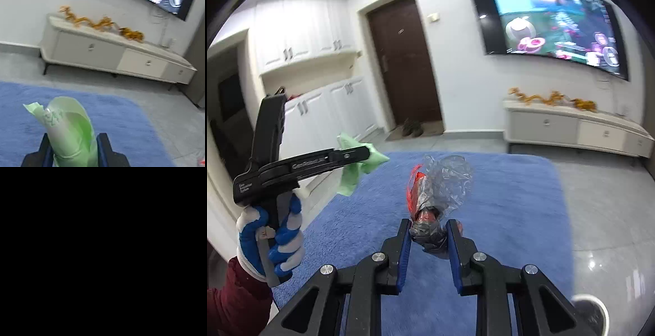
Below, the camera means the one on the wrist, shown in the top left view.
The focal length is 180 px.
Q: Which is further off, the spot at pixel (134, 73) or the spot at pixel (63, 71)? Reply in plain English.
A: Ranking the spot at pixel (134, 73) and the spot at pixel (63, 71) by depth, the farther comes out as the spot at pixel (134, 73).
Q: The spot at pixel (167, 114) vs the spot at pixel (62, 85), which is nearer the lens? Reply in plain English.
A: Between the spot at pixel (167, 114) and the spot at pixel (62, 85), the one that comes first in depth is the spot at pixel (62, 85).
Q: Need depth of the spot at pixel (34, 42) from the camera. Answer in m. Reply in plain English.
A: Along the camera's viewing axis, the spot at pixel (34, 42) is 1.50 meters out.
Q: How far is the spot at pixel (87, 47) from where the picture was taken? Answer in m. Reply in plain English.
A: The range from the camera to the spot at pixel (87, 47) is 1.40 meters.
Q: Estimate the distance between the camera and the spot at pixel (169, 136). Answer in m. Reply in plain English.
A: Measured from the camera, the spot at pixel (169, 136) is 1.36 meters away.
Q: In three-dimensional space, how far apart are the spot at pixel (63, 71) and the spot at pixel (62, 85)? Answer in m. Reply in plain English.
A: In the real scene, the spot at pixel (63, 71) and the spot at pixel (62, 85) are separated by 0.21 meters, point to point.
